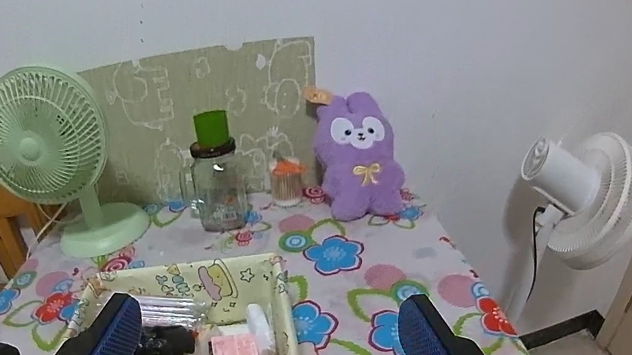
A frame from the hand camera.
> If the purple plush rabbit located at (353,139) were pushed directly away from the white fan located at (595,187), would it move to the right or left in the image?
left
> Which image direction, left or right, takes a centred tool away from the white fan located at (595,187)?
left
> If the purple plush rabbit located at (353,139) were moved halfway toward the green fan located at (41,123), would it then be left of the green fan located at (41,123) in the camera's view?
no
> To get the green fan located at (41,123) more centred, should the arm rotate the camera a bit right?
no
